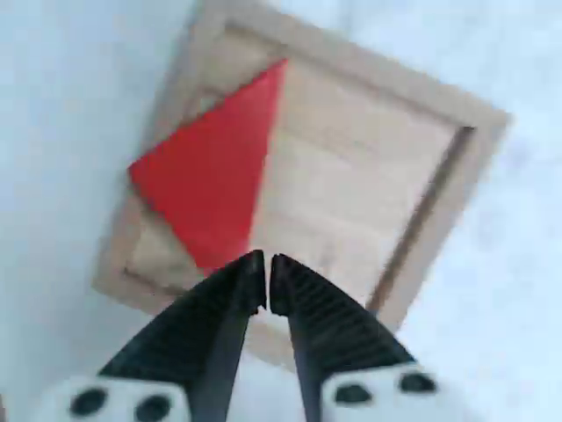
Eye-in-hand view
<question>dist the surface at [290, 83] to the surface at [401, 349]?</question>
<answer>Straight line: 102 mm.</answer>
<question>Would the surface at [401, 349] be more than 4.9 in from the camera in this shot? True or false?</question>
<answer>false</answer>
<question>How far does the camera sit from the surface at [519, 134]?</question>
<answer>Around 142 mm.</answer>
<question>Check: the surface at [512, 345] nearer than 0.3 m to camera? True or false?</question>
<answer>true</answer>
